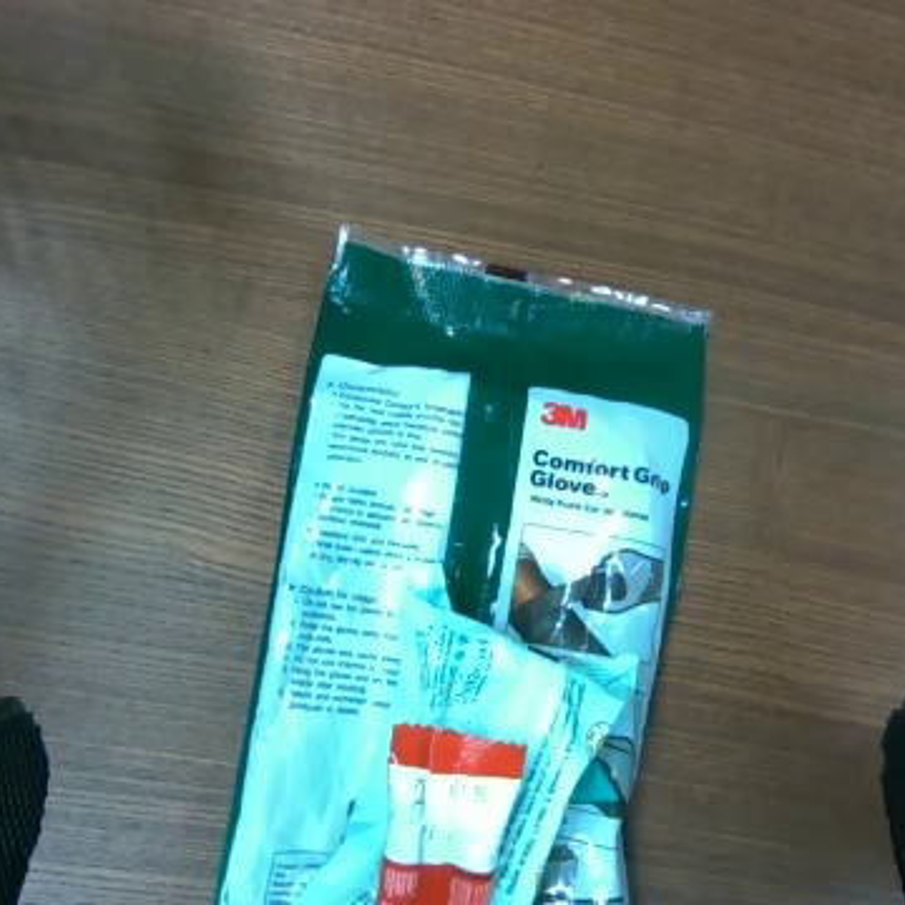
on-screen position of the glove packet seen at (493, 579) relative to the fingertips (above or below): Above.
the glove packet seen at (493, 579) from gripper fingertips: 16.9 centimeters.
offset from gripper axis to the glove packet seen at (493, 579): 0.5 centimeters to the right and 8.0 centimeters down.
